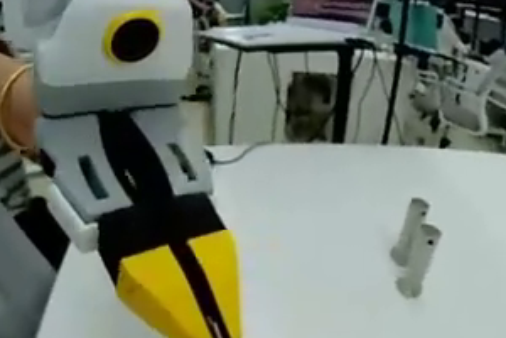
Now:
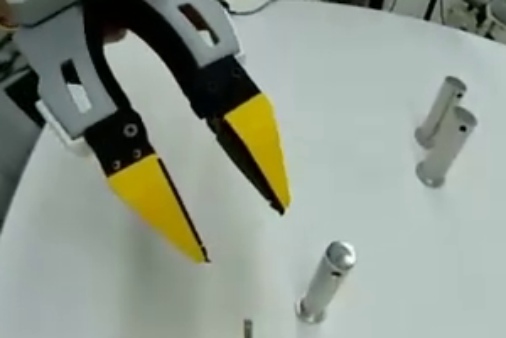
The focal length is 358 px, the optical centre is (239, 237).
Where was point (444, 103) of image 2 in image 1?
[412, 223]
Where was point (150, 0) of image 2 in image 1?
moved
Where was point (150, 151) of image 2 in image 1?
moved
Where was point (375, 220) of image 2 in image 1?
[367, 334]
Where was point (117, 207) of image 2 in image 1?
out of view
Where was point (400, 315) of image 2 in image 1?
out of view
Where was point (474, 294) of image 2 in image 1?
out of view
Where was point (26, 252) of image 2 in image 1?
out of view
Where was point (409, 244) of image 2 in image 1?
out of view
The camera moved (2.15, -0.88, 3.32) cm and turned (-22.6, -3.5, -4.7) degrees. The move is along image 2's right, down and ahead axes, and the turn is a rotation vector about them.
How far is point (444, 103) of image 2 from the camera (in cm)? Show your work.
In image 1: (412, 223)
Lens distortion: too large to triangulate
Depth: about 23.3 cm
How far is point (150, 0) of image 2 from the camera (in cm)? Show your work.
In image 1: it moved, so can't triangulate
Depth: about 12.8 cm
